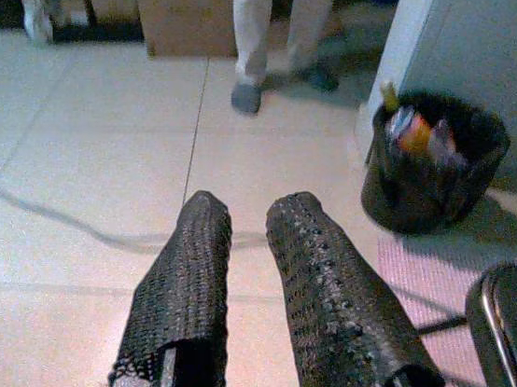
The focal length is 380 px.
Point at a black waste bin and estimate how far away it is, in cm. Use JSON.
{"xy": [433, 171], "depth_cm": 77.3}
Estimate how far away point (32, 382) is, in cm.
73.3
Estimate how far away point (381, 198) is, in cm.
90.7
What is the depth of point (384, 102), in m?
0.855
